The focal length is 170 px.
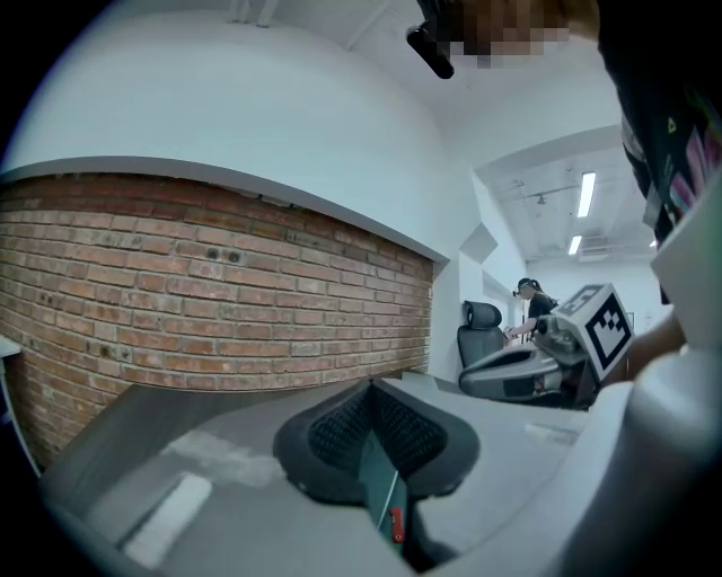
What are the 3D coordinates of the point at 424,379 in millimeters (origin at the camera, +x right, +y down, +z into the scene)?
(273, 403, 688)

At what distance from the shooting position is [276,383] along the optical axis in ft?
1.667

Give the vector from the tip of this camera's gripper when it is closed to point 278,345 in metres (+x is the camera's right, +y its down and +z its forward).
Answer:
(-0.298, 0.136, 0.416)

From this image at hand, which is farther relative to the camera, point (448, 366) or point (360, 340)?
point (448, 366)

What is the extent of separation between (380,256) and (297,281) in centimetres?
41.4

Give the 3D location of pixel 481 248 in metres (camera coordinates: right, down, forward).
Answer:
(0.779, -0.275, 0.985)

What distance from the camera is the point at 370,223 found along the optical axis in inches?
25.69

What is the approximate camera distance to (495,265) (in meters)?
1.527

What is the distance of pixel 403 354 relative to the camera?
2.836ft

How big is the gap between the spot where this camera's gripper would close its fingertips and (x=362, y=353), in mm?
650

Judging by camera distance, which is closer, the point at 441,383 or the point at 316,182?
the point at 316,182

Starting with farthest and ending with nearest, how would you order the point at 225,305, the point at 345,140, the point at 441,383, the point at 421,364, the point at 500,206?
1. the point at 500,206
2. the point at 421,364
3. the point at 441,383
4. the point at 345,140
5. the point at 225,305

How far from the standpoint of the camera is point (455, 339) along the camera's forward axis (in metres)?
0.872

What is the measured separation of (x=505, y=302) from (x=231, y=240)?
3406 mm

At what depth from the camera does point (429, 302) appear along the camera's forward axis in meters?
1.019

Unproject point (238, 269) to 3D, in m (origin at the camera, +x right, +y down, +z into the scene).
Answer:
(-0.398, -0.063, 0.469)

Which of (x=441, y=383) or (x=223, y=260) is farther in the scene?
(x=441, y=383)

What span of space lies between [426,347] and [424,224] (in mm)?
719

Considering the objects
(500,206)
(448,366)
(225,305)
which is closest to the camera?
(225,305)

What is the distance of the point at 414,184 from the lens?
0.793 metres

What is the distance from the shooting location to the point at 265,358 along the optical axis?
0.498m

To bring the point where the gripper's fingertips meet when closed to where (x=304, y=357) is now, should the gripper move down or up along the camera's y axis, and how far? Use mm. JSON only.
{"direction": "down", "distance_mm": 194}

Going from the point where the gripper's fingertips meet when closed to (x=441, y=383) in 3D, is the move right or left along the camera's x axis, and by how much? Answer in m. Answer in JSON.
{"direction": "right", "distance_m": 0.332}

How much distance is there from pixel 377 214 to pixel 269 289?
48.3cm

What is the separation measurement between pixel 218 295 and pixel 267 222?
29.3 centimetres

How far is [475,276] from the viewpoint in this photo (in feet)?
3.408

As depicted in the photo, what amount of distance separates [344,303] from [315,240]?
276 mm
